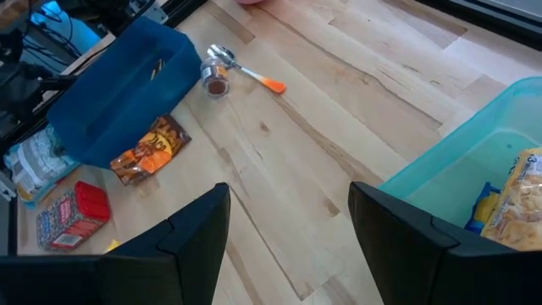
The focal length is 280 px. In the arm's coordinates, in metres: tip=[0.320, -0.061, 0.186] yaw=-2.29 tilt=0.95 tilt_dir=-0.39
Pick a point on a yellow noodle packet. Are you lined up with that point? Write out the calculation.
Yellow noodle packet: pixel (512, 228)
Going straight down, the gripper lands at: (363, 262)
Error right in the picture ≈ 0.105 m
Error up in the picture ≈ 0.008 m
Picture right, in the arm's axes = (cos(yaw), sin(yaw)) = (cos(-2.29), sin(-2.29)) = (-0.659, -0.752)
Picture up, in the arm's axes = (-sin(yaw), cos(yaw)) = (0.752, -0.659)
Move = error right × picture right + error up × picture up = 0.105 × (-0.659, -0.752) + 0.008 × (0.752, -0.659) = (-0.063, -0.084) m
New position = tip + move = (0.320, -0.061) + (-0.063, -0.084) = (0.257, -0.145) m
Distance to move = √((-0.063)² + (-0.084)²) = 0.105 m
Lined up (within 0.02 m)? 0.105 ≥ 0.02, so no
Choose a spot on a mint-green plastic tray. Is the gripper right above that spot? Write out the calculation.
Mint-green plastic tray: pixel (439, 183)
Going straight down, the gripper lands at: (363, 262)
Error right in the picture ≈ 0.082 m
Error up in the picture ≈ 0.068 m
Picture right, in the arm's axes = (cos(yaw), sin(yaw)) = (cos(-2.29), sin(-2.29)) = (-0.659, -0.752)
Picture up, in the arm's axes = (-sin(yaw), cos(yaw)) = (0.752, -0.659)
Move = error right × picture right + error up × picture up = 0.082 × (-0.659, -0.752) + 0.068 × (0.752, -0.659) = (-0.003, -0.106) m
New position = tip + move = (0.320, -0.061) + (-0.003, -0.106) = (0.317, -0.167) m
Distance to move = √((-0.003)² + (-0.106)²) = 0.106 m
Lined up (within 0.02 m)? 0.106 ≥ 0.02, so no
